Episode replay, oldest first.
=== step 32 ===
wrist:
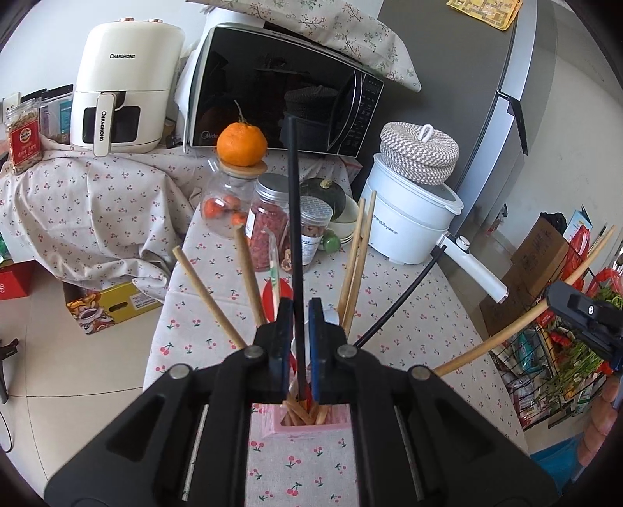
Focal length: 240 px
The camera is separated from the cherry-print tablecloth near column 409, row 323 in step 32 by 380mm.
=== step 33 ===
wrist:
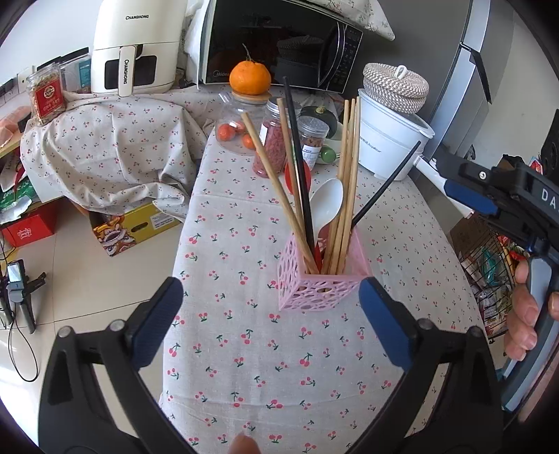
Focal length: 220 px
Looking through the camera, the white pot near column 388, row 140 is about 419mm away.
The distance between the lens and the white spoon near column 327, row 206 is 212mm.
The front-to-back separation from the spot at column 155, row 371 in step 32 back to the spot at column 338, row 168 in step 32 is 491mm.
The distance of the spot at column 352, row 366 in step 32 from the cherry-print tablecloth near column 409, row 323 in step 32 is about 371mm.
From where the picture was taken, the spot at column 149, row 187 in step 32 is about 388mm away.
